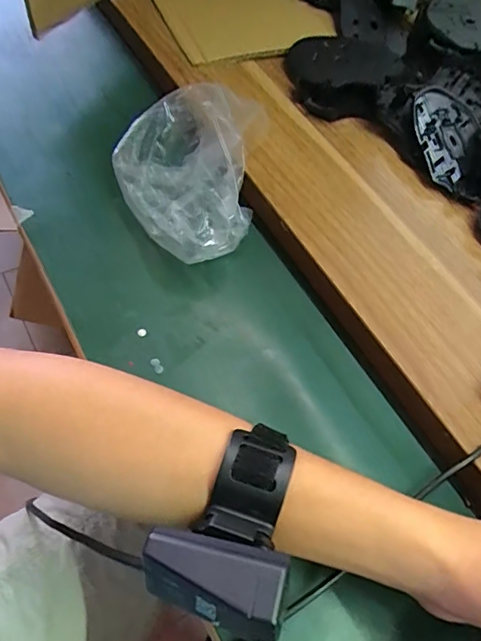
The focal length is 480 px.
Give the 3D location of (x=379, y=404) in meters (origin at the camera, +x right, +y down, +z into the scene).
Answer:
(0.104, 0.063, 0.359)

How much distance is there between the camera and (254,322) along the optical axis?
37.5cm

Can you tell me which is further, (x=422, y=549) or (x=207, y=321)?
(x=207, y=321)

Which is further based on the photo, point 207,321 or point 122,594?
point 122,594

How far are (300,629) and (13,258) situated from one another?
1.100m

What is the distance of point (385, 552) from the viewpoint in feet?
0.752

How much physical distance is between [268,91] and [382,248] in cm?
21.1

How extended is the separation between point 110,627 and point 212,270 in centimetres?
33.1

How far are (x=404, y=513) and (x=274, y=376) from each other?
0.129m

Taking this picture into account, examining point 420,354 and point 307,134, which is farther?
point 307,134

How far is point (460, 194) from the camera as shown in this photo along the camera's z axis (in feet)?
1.392

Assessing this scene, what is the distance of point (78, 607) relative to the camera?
39.0 centimetres

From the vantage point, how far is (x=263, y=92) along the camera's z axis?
18.58 inches

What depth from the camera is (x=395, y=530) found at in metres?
0.230

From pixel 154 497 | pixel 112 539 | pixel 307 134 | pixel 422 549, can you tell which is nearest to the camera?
pixel 422 549

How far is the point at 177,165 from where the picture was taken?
397 mm

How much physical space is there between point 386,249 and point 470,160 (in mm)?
134

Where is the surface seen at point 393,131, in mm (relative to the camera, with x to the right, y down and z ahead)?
(145, -180, 453)

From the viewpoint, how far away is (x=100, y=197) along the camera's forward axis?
407mm

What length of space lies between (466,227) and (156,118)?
28.4cm

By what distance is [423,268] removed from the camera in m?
0.378

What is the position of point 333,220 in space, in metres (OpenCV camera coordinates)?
(0.078, -0.083, 0.397)

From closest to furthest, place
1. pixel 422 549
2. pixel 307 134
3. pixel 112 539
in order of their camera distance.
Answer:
pixel 422 549, pixel 112 539, pixel 307 134
